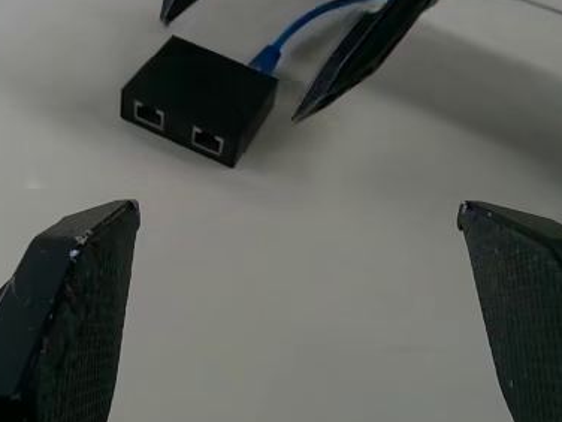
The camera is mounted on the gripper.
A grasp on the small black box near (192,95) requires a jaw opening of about 0.058 metres.
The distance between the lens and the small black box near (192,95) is 0.257 metres.
